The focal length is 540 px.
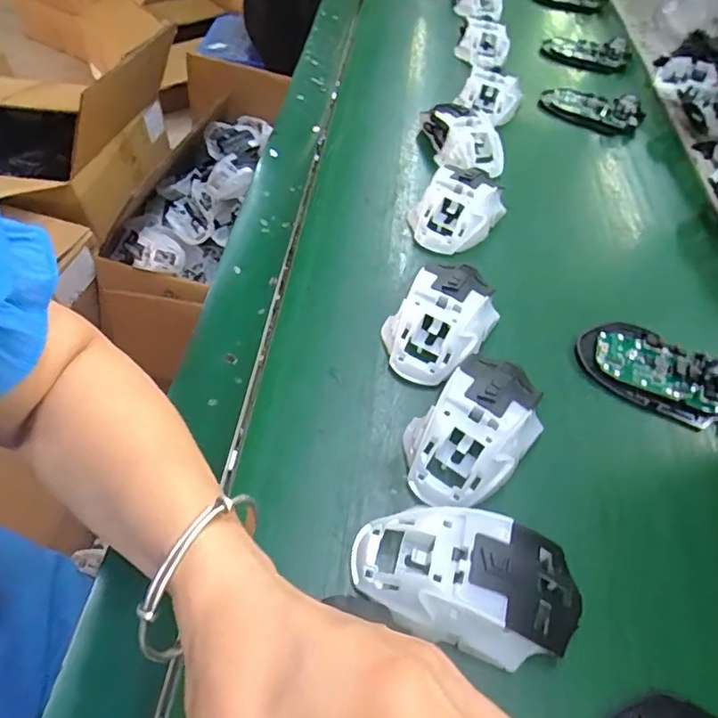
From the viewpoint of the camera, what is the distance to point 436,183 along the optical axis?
18.29 inches

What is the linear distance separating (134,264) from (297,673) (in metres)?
0.848

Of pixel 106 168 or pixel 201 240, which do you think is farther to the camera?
pixel 106 168

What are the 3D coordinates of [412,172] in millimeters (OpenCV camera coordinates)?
(53, -184, 530)

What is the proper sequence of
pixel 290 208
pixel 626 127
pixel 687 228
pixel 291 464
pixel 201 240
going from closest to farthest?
pixel 291 464
pixel 290 208
pixel 687 228
pixel 626 127
pixel 201 240

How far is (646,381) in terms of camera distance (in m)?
0.382

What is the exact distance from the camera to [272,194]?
490mm

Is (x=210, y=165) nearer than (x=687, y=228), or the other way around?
(x=687, y=228)

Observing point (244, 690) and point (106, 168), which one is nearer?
point (244, 690)

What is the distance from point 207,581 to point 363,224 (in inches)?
14.31

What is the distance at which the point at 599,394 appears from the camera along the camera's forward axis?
0.383 meters

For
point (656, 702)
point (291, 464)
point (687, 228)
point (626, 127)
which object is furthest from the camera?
point (626, 127)

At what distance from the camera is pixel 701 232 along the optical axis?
542mm

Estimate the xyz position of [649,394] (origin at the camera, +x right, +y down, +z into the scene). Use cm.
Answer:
(20.4, 2.5, 37.8)

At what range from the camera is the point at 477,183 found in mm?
469

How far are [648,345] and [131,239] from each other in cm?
79.4

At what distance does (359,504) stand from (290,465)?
5.3 cm

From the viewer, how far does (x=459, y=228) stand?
0.454 m

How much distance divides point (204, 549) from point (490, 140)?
1.538ft

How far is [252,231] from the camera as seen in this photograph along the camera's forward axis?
45.8 cm

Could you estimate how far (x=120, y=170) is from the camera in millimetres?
1096

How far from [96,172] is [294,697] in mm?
1193

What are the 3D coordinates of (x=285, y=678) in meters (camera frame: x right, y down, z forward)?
(-0.021, 0.091, 0.154)
